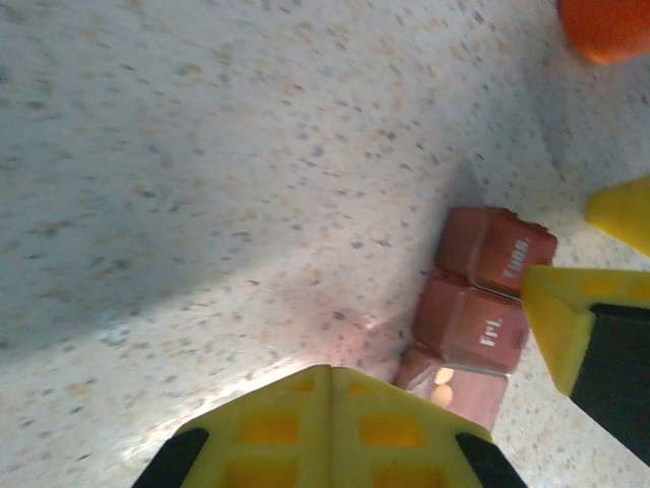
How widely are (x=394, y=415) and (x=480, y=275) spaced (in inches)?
3.29

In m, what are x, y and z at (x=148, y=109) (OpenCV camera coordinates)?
(-0.049, -0.037, 0.109)

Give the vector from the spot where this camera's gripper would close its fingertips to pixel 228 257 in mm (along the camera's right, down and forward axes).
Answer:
(-32, -30, 31)

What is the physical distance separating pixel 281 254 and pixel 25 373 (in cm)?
7.8

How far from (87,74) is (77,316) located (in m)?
0.066

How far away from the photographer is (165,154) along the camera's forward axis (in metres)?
0.113

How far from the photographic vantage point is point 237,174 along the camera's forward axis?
12.2 centimetres

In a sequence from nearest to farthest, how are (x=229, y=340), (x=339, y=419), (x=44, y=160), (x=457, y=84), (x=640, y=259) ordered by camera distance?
(x=339, y=419) < (x=44, y=160) < (x=229, y=340) < (x=457, y=84) < (x=640, y=259)

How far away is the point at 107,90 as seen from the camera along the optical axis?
105 mm

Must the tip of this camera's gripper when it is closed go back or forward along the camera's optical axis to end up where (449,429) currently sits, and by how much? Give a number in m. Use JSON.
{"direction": "back", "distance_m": 0.029}

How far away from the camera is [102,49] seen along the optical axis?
0.103 meters

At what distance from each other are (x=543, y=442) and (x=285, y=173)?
0.631 ft

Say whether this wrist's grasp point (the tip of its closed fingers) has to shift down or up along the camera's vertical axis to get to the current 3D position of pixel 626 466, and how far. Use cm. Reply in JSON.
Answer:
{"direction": "down", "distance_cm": 10.0}

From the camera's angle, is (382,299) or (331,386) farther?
(382,299)

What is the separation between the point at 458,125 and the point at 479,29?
0.037 meters

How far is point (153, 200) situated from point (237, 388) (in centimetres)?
6.7

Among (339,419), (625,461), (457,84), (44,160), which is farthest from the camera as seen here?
(625,461)

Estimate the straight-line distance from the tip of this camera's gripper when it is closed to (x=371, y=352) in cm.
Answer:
6.1

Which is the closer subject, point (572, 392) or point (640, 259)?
point (572, 392)

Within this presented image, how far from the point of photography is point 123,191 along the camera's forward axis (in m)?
0.110

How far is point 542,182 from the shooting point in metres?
0.175

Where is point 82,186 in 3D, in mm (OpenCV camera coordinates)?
(-65, -15, 106)

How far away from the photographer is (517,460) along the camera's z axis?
0.642ft

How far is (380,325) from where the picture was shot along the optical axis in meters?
0.151

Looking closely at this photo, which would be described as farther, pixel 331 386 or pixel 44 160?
pixel 44 160

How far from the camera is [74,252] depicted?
107 millimetres

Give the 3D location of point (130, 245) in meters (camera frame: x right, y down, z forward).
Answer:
(-0.056, 0.001, 0.113)
